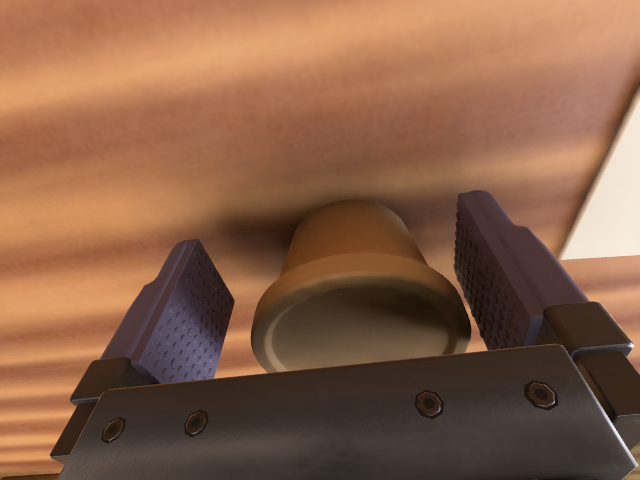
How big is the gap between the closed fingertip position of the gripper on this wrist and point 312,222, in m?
0.015

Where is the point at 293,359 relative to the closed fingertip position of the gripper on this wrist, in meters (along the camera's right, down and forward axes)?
(-0.014, 0.038, -0.011)

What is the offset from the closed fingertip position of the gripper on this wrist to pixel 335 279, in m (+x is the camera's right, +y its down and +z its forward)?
(0.000, 0.005, -0.040)

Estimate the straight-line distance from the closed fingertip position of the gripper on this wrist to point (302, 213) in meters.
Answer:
0.025

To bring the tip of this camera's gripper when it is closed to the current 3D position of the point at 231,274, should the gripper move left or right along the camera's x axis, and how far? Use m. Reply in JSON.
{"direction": "left", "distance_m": 0.049}

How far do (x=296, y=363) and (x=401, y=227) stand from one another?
0.065 m

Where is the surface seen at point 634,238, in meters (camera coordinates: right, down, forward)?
(0.139, -0.001, 0.147)

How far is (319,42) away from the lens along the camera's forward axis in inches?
4.06

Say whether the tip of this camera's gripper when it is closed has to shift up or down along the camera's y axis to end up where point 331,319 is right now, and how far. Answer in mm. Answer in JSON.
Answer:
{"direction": "down", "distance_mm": 20}

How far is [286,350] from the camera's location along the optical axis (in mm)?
117

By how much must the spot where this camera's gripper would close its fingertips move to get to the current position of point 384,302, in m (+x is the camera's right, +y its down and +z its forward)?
(0.015, 0.013, -0.031)

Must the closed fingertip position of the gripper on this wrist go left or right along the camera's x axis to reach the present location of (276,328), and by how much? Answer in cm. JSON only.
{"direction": "left", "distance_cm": 1.9}

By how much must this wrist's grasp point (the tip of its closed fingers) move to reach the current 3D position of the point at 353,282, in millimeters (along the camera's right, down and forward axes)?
(5, 6, -39)

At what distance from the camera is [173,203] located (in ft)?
0.465

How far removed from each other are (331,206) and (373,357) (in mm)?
60

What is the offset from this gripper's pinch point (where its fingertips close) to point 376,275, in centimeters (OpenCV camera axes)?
(1.1, 0.4, -4.1)

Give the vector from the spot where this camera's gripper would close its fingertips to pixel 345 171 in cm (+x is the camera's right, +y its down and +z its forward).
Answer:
(0.6, -3.3, 0.0)

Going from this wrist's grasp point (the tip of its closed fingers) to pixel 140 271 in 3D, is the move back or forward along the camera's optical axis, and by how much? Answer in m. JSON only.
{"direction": "forward", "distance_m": 0.037}

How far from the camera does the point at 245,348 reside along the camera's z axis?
0.211 metres

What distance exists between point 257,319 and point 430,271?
2.16 inches
